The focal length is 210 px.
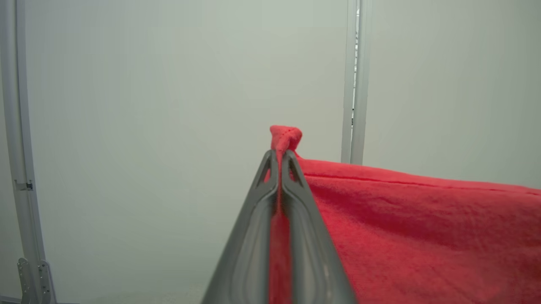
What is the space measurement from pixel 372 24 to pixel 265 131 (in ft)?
1.519

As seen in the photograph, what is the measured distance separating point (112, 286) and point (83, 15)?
82.0cm

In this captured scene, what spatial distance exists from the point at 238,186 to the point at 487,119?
2.933ft

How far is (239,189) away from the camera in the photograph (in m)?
0.643

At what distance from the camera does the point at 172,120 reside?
0.595 m

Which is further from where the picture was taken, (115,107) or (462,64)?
(462,64)

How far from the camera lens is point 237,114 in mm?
615

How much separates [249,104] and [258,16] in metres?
0.250

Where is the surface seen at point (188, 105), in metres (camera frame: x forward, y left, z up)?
(0.595, 0.241, 0.109)

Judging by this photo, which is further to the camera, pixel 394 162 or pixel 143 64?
pixel 394 162

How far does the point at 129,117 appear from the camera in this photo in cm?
58.0

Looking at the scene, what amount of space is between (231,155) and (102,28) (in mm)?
495

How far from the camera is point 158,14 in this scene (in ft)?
1.814

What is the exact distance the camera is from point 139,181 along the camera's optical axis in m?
0.607

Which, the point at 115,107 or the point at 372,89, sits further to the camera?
the point at 372,89

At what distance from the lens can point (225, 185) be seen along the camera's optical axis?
0.637m

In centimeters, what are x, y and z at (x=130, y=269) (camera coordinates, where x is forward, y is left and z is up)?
(63.1, 45.1, -40.5)

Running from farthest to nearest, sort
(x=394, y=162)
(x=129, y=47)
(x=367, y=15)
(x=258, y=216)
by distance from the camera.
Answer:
(x=394, y=162)
(x=367, y=15)
(x=129, y=47)
(x=258, y=216)

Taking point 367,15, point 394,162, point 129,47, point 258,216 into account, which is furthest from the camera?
point 394,162

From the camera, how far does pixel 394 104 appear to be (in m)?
0.665

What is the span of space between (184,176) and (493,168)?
1080 millimetres

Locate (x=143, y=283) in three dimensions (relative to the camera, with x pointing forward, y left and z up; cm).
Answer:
(63.9, 41.3, -45.6)

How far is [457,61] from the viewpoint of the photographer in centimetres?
66.3
